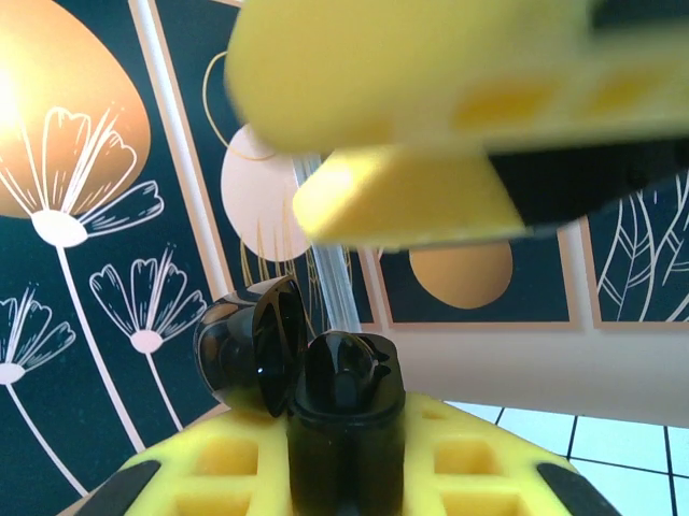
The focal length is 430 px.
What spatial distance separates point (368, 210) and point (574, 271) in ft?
1.993

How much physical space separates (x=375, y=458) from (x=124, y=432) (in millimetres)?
560

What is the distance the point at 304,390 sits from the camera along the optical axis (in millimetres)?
68

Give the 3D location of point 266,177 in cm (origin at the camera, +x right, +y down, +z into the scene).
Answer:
(-13.4, -14.6, 75.2)

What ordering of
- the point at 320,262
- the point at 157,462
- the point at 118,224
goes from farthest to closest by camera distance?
the point at 320,262
the point at 118,224
the point at 157,462

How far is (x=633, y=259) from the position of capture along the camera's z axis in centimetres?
57.5

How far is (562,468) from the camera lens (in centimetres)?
6.1

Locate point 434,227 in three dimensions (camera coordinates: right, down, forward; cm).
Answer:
(2.5, -0.9, 11.6)

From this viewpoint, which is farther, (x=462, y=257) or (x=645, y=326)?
(x=462, y=257)

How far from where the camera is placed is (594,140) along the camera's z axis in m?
0.106

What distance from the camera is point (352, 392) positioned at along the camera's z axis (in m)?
0.066

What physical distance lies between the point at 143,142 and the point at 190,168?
0.074 metres

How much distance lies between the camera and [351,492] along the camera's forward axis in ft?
0.199

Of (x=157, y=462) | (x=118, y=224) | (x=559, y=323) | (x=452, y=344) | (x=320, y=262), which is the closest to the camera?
(x=157, y=462)

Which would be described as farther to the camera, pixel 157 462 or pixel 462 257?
pixel 462 257

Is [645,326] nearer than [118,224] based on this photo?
No

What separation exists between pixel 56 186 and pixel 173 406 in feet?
1.025

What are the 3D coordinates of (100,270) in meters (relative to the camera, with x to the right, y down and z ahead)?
(-0.293, 0.012, 0.512)

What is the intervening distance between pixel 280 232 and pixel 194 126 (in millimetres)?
229

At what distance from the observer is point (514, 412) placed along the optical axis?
0.634 m

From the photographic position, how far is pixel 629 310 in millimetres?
592

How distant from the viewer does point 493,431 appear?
71 mm
